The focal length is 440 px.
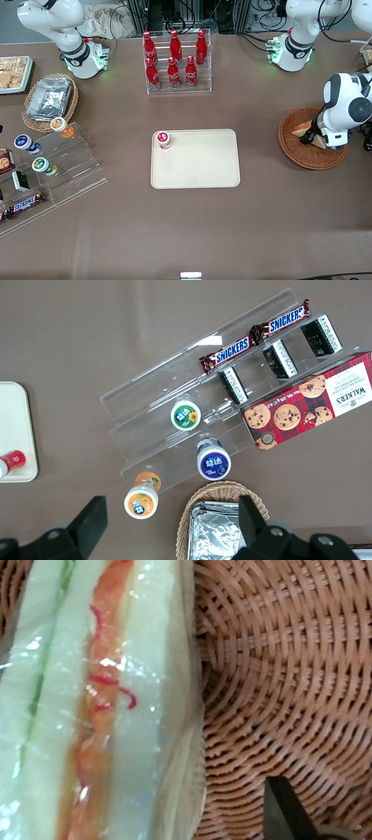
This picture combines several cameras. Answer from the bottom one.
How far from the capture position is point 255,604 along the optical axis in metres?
0.174

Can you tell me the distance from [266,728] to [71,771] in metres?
0.103

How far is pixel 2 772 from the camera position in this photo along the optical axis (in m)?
0.114

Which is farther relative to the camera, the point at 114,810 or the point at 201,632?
the point at 201,632

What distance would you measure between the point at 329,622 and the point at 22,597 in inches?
4.51

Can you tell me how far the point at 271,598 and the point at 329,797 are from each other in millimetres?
96

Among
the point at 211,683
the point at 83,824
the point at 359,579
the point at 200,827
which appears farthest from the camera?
the point at 200,827

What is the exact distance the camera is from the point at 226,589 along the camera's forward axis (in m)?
0.175

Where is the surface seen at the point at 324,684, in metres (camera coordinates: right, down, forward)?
(0.056, -0.007, 0.181)

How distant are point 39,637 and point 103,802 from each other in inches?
1.99

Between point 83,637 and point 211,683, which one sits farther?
point 211,683

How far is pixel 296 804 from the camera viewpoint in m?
0.133

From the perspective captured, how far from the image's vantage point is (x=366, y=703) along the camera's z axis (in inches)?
7.25

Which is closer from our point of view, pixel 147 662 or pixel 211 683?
pixel 147 662

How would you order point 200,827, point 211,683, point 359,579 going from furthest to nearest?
1. point 200,827
2. point 211,683
3. point 359,579

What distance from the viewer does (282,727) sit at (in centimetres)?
19.2

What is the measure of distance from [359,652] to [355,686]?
0.047 ft

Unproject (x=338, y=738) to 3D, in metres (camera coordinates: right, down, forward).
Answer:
(0.064, 0.015, 0.191)

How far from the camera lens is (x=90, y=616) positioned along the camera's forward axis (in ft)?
0.405

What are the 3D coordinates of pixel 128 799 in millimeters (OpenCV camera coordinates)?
(-14, 24, 111)

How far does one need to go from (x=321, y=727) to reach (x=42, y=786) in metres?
0.122

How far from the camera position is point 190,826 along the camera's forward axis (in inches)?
6.43

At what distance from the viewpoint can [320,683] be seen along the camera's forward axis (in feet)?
0.599
